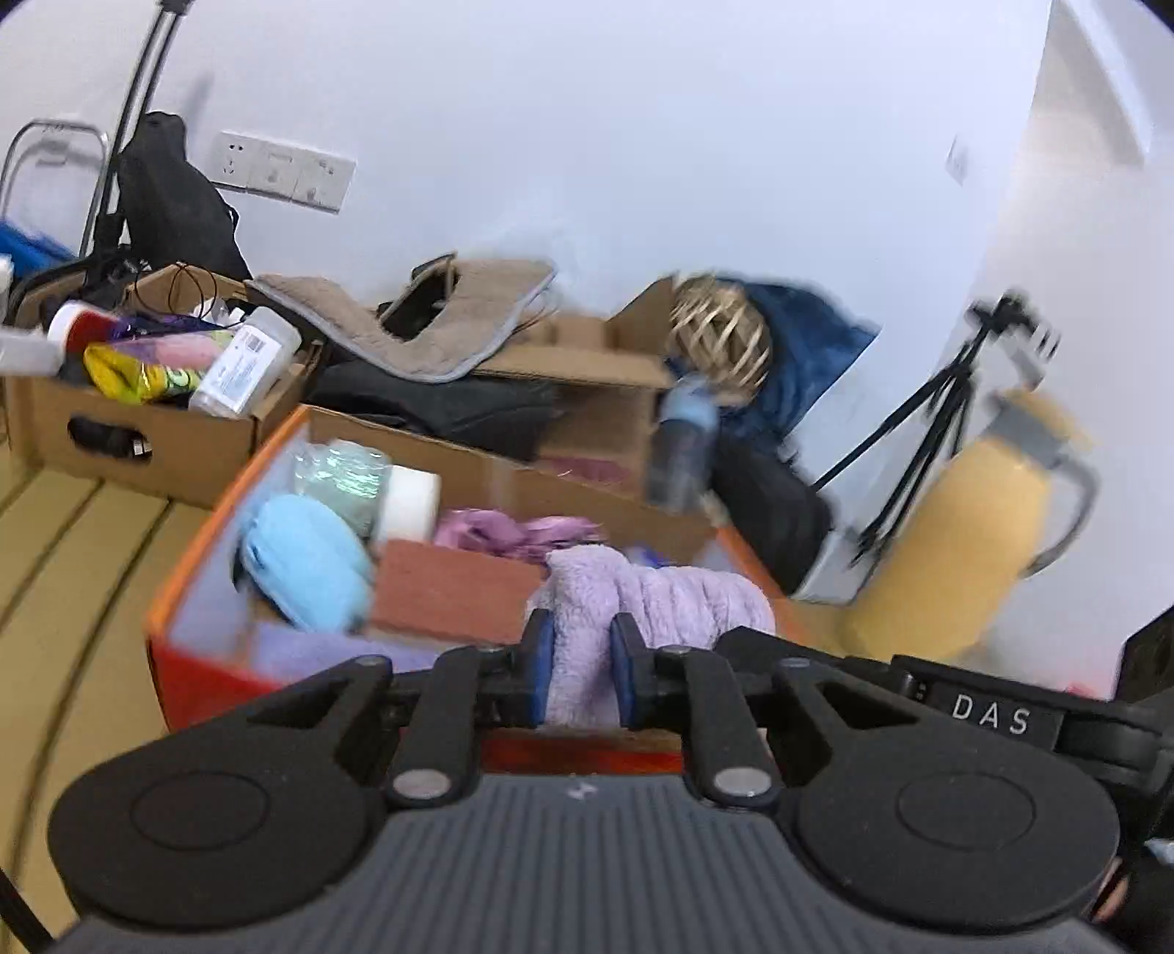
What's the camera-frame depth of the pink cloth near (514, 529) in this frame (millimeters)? 343 mm
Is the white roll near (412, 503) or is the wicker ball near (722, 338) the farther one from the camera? The wicker ball
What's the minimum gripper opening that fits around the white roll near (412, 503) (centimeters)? 3.4 cm
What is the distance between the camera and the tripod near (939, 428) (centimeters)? 89.0 cm
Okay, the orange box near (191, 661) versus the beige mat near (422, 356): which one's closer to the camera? The orange box
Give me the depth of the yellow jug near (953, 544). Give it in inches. 16.0 in
